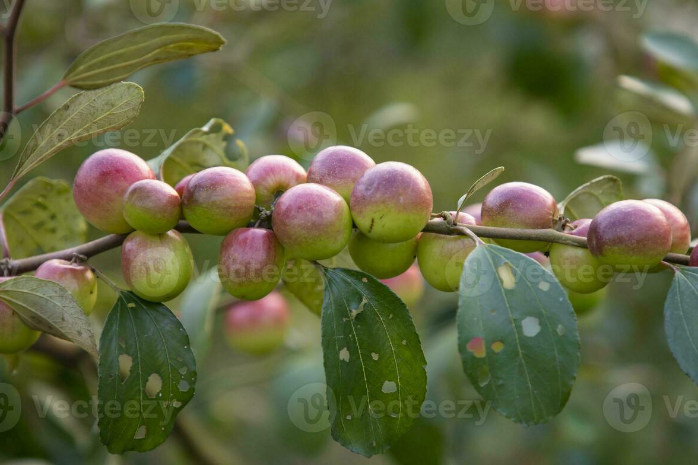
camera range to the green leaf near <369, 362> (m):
0.323
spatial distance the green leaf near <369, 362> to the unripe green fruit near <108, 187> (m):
0.105
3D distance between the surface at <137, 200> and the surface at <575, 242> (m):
0.142
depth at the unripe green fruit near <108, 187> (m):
0.324
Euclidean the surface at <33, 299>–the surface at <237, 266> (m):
0.067
